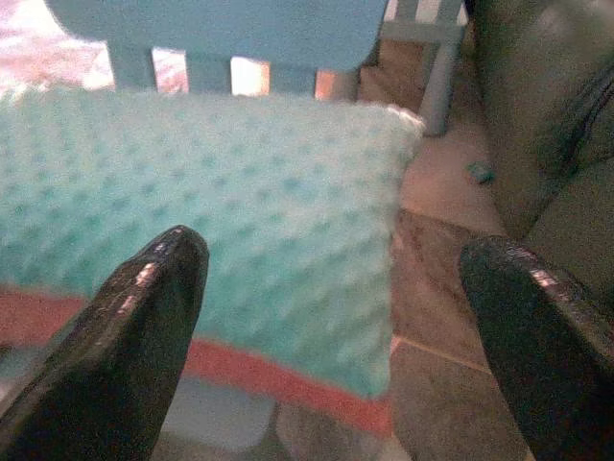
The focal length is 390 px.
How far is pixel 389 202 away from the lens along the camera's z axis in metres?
0.246

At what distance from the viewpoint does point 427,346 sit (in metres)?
0.702

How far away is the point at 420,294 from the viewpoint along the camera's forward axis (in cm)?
77.1

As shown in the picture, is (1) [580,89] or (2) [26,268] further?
(1) [580,89]

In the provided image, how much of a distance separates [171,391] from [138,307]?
2.6 cm

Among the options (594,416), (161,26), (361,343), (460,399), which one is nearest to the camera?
(594,416)

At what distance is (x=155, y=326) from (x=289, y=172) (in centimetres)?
18.2

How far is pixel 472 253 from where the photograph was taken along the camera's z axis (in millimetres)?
99

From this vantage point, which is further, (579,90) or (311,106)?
(579,90)

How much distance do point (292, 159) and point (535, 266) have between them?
0.191 metres

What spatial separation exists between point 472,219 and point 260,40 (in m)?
0.680

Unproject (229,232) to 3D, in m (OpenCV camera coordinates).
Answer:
(-0.045, 0.004, 0.218)

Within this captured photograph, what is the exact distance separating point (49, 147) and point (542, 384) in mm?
321

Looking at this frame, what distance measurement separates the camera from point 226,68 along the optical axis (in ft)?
1.341

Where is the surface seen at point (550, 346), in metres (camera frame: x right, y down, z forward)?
(0.043, 0.021, 0.069)

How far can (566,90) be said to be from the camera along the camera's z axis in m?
0.535

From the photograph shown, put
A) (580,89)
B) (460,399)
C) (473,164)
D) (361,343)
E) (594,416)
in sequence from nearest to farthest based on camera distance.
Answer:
(594,416) < (361,343) < (580,89) < (460,399) < (473,164)

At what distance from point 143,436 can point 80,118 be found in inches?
12.27

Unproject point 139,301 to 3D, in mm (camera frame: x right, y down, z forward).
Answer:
(-29, 13, 66)

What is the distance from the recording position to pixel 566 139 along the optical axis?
0.550 metres

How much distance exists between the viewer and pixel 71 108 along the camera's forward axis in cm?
33.1

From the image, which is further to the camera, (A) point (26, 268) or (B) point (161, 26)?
(B) point (161, 26)

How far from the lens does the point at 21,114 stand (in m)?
0.321
